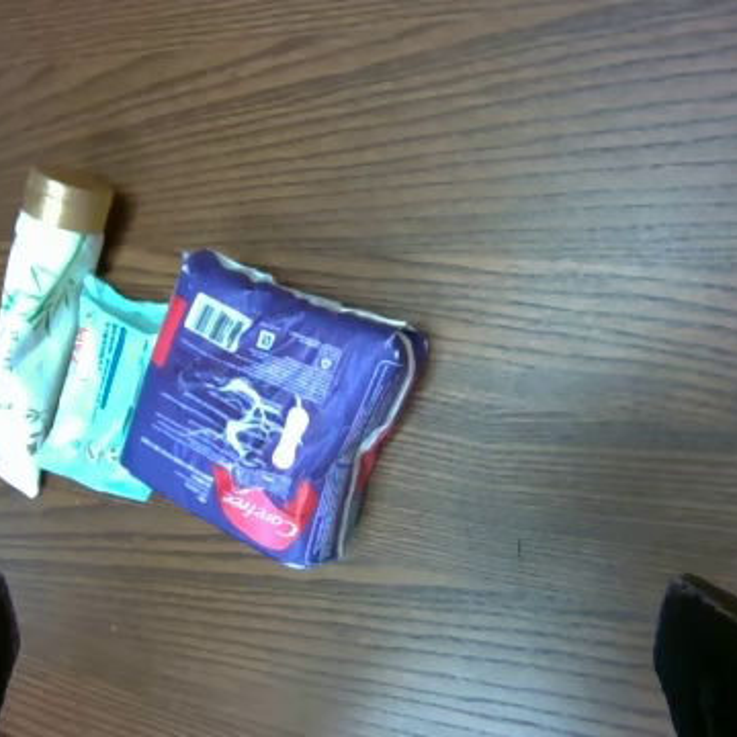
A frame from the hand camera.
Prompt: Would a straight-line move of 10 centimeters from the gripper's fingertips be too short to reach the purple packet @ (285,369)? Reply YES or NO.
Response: YES.

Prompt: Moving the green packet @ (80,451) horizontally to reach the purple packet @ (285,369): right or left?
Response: Right.

